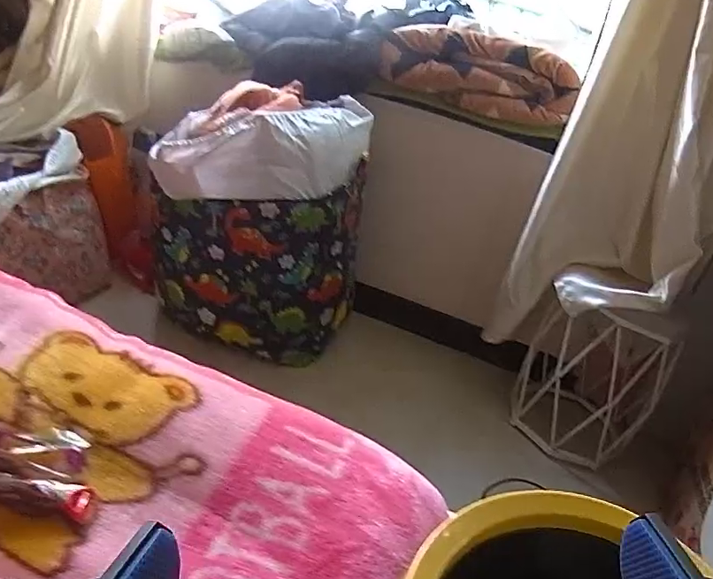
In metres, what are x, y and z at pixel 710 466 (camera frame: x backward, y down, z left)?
(-0.953, 0.357, -0.770)

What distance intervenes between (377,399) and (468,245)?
49.7cm

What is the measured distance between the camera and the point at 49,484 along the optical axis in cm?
27.9

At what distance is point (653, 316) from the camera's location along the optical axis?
106.4 centimetres

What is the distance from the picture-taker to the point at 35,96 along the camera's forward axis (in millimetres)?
1365

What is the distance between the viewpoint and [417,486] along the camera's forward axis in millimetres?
408

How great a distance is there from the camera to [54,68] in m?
1.366

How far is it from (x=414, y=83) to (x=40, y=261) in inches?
41.91

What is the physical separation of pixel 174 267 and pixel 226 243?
18.6 centimetres

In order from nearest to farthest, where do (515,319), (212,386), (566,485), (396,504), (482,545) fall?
(482,545) → (396,504) → (212,386) → (566,485) → (515,319)

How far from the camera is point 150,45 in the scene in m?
1.480

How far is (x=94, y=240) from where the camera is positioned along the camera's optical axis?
1.415 metres

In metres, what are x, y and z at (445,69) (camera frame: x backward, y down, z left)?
(-1.355, -0.593, -0.224)

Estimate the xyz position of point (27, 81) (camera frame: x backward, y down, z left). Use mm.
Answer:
(-1374, -682, 1007)

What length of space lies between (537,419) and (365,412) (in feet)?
1.497

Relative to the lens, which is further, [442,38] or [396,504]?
[442,38]

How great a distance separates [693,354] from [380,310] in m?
0.908

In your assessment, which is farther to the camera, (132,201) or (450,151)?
(132,201)

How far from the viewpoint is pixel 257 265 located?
118.7cm

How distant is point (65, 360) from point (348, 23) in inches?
51.69

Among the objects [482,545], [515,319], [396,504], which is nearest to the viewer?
[482,545]

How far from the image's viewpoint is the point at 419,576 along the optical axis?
0.269m
